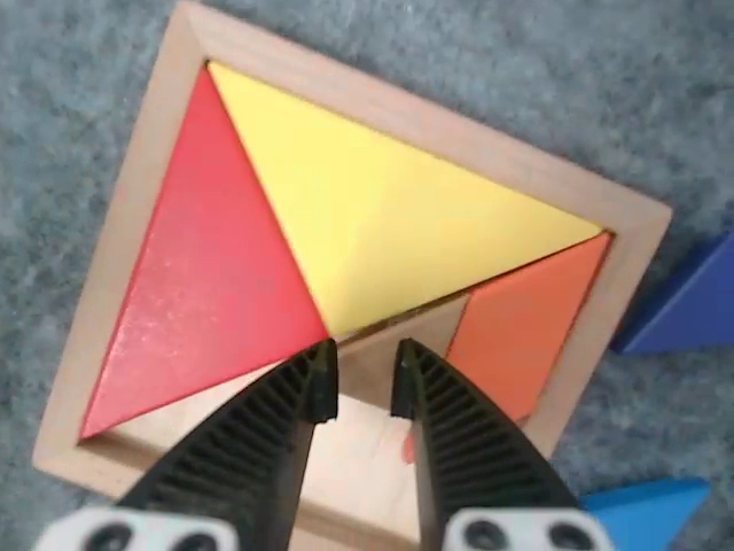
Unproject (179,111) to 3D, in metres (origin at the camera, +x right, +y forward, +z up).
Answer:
(-0.042, 0.120, 0.036)

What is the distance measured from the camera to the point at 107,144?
13.2 cm

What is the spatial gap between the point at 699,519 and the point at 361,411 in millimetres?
99

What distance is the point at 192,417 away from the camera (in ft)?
0.46

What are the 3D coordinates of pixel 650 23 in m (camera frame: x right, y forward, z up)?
(0.068, 0.123, 0.058)

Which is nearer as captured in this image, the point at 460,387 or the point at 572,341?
the point at 460,387

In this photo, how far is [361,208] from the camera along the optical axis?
0.403ft

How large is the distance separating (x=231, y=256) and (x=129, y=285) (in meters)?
0.03

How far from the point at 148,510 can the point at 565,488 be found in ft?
0.21

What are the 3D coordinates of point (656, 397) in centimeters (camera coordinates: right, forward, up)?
(7.8, 13.9, -3.4)

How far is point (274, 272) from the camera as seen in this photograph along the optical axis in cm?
12.7

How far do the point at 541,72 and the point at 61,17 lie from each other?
11.7 centimetres

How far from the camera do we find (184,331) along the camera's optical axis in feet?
0.43

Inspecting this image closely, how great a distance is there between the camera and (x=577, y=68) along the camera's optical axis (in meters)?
0.12

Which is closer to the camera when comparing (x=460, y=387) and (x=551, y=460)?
(x=460, y=387)

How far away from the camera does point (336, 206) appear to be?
123mm

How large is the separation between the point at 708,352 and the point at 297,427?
0.358 feet

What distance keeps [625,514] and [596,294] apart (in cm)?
6.0

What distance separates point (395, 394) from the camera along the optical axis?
11.9cm

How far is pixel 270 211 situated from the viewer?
0.408 ft
